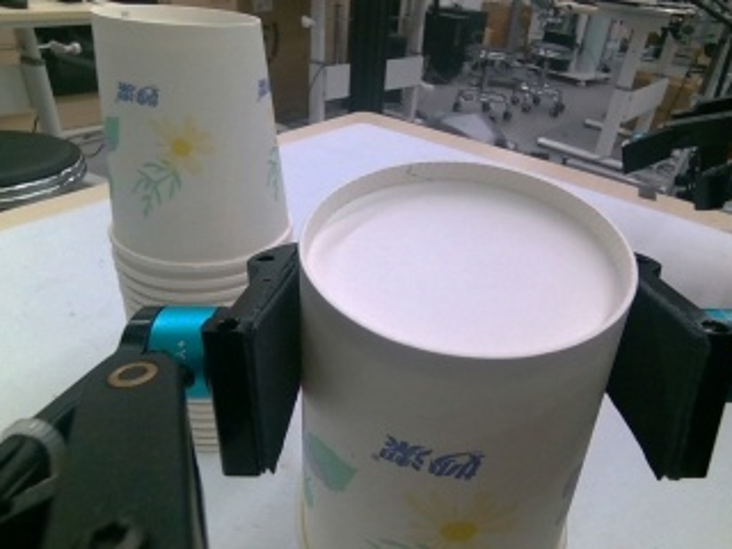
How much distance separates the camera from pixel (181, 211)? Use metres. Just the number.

0.178

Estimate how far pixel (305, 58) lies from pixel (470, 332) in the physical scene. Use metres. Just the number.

2.798

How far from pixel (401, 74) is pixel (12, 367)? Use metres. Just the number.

2.656

